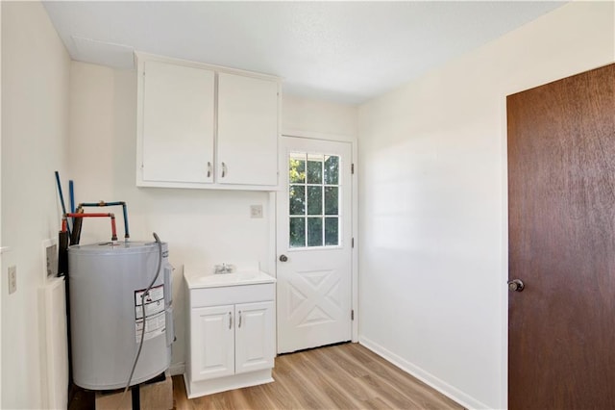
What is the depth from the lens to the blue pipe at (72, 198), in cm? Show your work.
Edge pixels: (70, 179), (73, 212)
Physical size across the line of sight ≈ 22.9 cm
Size in pixels = √((73 - 70)² + (212 - 179)²) = 33 px
Focal length ≈ 350 px
Distance from the camera = focal length · physical size / size in pixels = 350 · 22.9 / 33 = 242.9 cm
